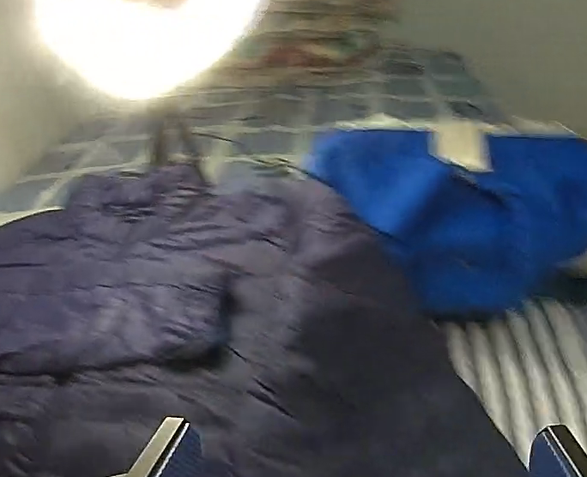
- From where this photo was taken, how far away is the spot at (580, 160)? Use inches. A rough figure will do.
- 20 in
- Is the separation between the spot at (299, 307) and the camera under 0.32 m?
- nope
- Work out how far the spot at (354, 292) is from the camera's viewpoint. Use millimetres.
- 462 mm
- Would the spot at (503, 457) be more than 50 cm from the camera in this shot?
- nope
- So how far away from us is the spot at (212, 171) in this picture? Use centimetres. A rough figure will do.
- 85 cm
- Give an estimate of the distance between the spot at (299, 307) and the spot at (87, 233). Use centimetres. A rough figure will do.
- 34 cm
